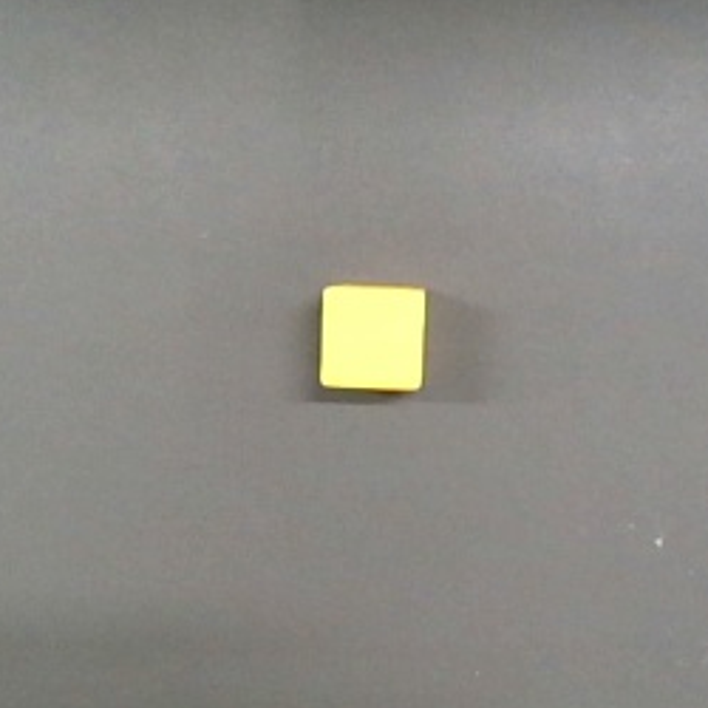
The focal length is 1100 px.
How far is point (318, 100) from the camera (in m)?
0.58
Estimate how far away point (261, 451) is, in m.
0.61
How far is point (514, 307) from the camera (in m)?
0.59
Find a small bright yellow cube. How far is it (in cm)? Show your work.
Location: (372, 329)
Endpoints: (321, 339), (423, 339)
Apparent size = 423 − 321 = 102 px
Real size ≈ 5.1 cm
Distance = focal length × real size / apparent size = 1100 × 5.1 / 102 = 55.0 cm
